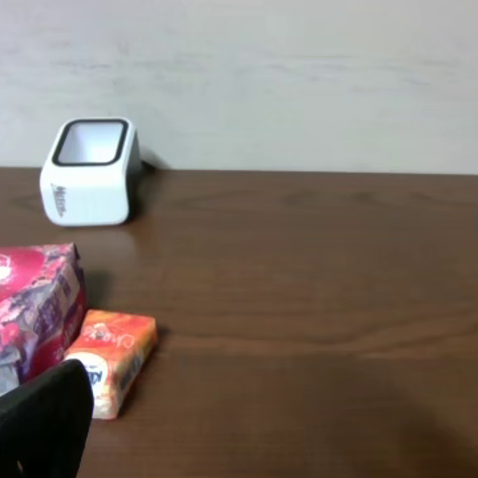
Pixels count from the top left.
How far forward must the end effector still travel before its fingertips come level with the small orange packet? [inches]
5.9 inches
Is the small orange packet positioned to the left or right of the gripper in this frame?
left
